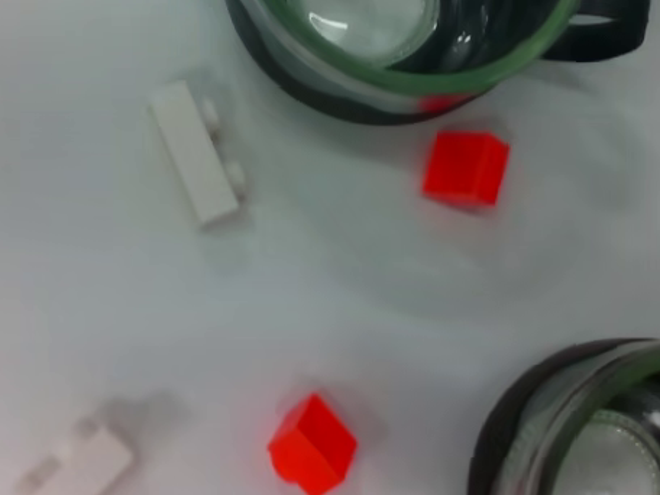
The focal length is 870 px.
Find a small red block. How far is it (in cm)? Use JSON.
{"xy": [313, 443], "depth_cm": 19.4}
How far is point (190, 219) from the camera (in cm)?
20.7
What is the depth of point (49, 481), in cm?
18.5
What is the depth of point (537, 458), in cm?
18.1
